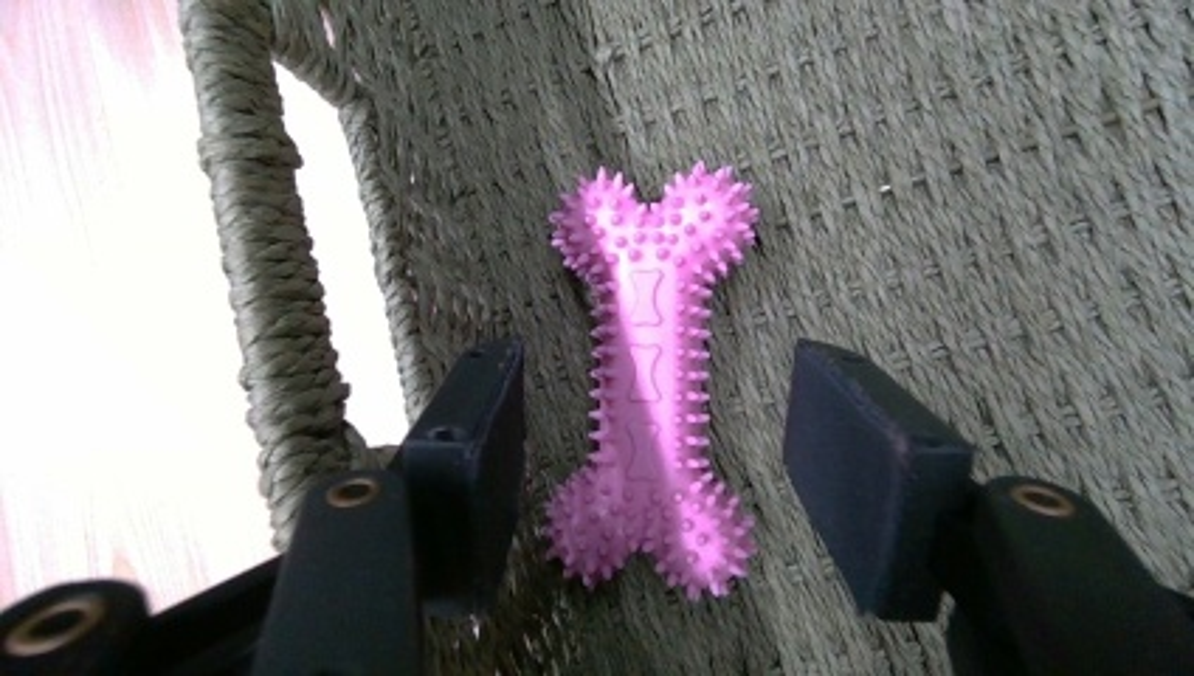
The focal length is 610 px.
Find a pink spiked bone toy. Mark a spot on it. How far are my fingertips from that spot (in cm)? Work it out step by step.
Where the fingertips would meet: at (644, 373), depth ≈ 11.2 cm
Pink spiked bone toy: at (649, 502), depth ≈ 16.2 cm
Ahead = object depth - fingertip depth = 16.2 - 11.2 = 5.0 cm
Right of the fingertips ≈ 0.5 cm
Down from the fingertips ≈ 3.7 cm
Total distance = √(ahead² + right² + down²) = √(5.0² + 0.5² + 3.7²) = 6.2 cm
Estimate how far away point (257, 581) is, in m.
0.064
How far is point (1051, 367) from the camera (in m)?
0.171
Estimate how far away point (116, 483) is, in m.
0.236
